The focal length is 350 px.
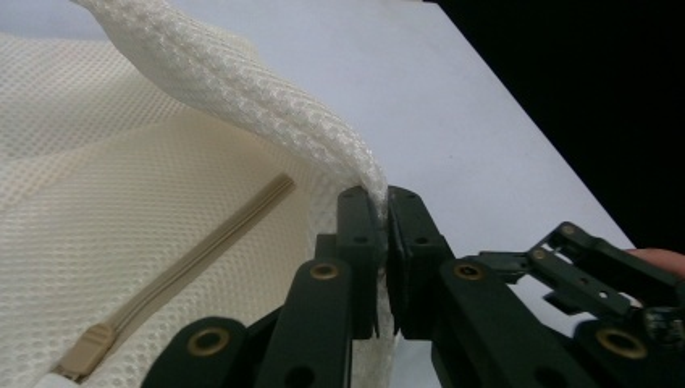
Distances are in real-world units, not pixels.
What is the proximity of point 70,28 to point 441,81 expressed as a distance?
380 millimetres

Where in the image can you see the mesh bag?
(243,89)

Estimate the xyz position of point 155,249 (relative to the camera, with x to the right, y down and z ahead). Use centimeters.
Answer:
(-10.7, 3.2, 20.0)

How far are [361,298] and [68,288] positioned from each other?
0.176 m

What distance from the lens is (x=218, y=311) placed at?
0.197 metres

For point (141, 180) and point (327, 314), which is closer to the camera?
point (327, 314)

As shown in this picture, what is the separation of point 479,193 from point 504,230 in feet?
0.152

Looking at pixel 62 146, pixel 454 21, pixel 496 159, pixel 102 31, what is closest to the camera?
pixel 62 146

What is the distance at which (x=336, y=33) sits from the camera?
0.397 meters

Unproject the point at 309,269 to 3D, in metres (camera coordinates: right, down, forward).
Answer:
(-0.007, 0.015, 0.073)

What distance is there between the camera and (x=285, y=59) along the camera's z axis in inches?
13.36

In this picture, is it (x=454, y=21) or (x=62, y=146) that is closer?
(x=62, y=146)

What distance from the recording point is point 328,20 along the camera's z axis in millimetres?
402

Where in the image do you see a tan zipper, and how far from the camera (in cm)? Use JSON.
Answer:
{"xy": [184, 270], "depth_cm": 20.0}

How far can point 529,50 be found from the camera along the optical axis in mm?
573

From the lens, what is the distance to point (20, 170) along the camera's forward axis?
0.648 feet

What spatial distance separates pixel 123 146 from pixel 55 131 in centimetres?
3.8

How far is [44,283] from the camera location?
17.5 cm

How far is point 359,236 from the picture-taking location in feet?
0.269
